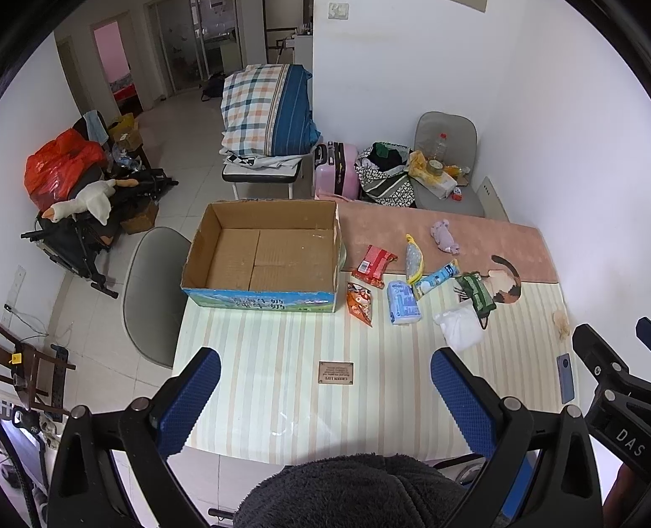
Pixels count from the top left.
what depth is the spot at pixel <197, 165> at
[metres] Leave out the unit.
2.055
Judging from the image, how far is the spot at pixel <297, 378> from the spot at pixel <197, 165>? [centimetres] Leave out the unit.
223.8
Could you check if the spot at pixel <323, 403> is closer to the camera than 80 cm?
yes
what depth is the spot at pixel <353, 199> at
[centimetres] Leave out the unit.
136.8
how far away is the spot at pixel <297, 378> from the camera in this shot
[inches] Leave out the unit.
20.4
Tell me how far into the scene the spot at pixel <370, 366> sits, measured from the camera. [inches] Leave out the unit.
21.1
